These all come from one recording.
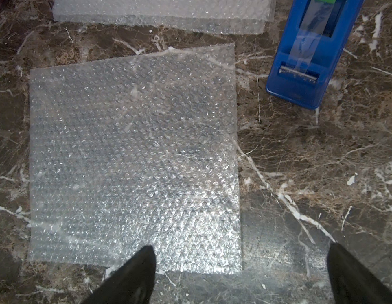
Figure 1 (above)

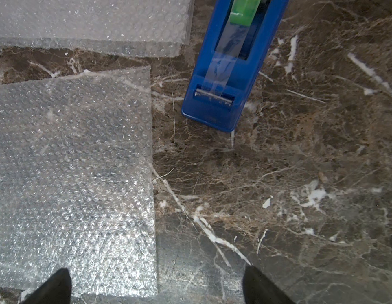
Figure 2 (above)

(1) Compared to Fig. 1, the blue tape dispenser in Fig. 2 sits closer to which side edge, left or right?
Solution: left
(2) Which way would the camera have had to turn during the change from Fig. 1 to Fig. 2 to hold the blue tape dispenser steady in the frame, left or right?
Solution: left
